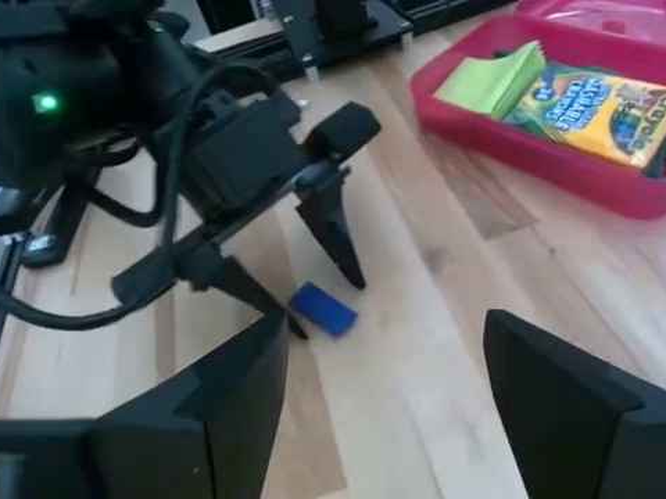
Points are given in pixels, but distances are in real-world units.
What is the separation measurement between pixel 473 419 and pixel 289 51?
0.41 meters

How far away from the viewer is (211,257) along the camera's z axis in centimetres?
24.8

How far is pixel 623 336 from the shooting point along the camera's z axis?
24.4cm

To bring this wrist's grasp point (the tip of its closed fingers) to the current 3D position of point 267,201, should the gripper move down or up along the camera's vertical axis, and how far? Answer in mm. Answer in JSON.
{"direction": "up", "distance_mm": 43}

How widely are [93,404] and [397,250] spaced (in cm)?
22.7

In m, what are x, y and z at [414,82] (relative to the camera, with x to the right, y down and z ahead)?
(0.068, -0.140, 0.372)

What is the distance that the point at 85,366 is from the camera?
0.32 meters

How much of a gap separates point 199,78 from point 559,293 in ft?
0.79

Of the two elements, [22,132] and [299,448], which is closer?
[22,132]

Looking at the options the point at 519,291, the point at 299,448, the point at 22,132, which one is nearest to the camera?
the point at 22,132

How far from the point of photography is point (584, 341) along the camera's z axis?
0.811 feet

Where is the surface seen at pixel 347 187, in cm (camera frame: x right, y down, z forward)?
(1.2, -5.1, 36.9)

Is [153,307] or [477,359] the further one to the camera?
[153,307]

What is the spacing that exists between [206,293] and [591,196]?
0.28 m

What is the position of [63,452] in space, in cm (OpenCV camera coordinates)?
(-2.1, 1.6, 3.6)

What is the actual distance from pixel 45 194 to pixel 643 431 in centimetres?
43.5

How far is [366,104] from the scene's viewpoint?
435mm

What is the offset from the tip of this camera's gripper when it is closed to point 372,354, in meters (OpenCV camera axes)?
(0.012, 0.046, 0.163)

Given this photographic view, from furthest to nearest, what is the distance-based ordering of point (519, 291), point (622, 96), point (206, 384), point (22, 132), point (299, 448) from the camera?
point (622, 96)
point (519, 291)
point (299, 448)
point (22, 132)
point (206, 384)

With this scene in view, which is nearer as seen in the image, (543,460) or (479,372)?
(543,460)

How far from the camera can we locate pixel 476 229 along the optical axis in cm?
31.3

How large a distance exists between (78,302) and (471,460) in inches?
12.07

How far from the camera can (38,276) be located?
1.255 feet

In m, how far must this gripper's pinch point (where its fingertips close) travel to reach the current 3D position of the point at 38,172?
0.17

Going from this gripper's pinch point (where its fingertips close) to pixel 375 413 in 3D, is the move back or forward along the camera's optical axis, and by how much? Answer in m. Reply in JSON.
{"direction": "forward", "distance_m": 0.140}

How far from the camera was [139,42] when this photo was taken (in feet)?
0.72

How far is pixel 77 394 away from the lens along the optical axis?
302 millimetres
